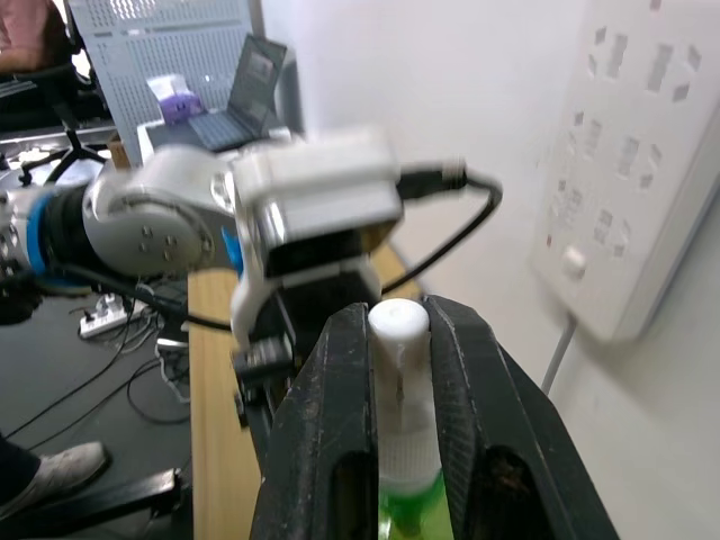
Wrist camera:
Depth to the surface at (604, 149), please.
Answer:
I'd say 22.0 cm.
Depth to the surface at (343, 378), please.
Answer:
I'd say 6.9 cm.
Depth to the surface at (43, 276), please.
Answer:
I'd say 24.2 cm.
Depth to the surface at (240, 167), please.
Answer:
I'd say 12.3 cm.
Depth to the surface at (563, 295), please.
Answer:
I'd say 27.4 cm.
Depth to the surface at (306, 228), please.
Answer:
I'd say 11.7 cm.
